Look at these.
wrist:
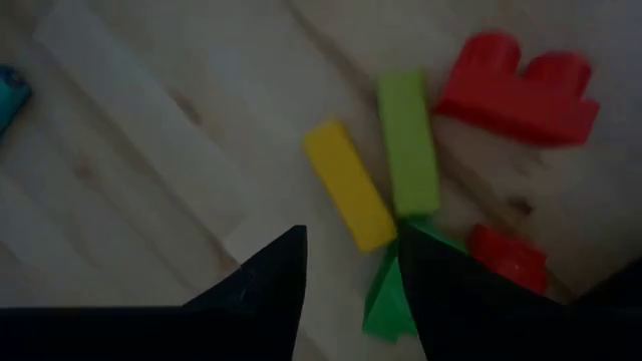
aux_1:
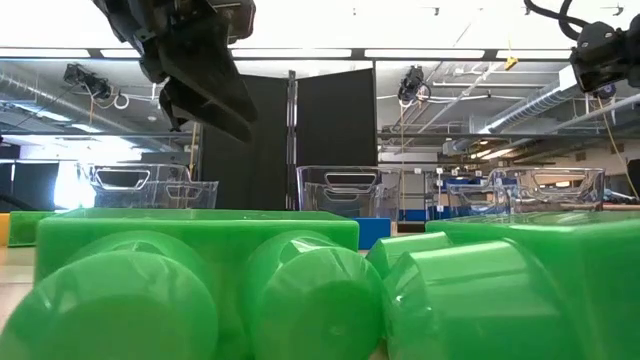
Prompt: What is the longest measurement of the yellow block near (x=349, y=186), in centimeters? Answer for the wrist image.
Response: 7.4 cm

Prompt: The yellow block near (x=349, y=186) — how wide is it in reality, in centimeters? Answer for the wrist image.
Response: 2.4 cm

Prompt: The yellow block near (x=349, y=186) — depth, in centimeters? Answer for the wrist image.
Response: 17.7 cm

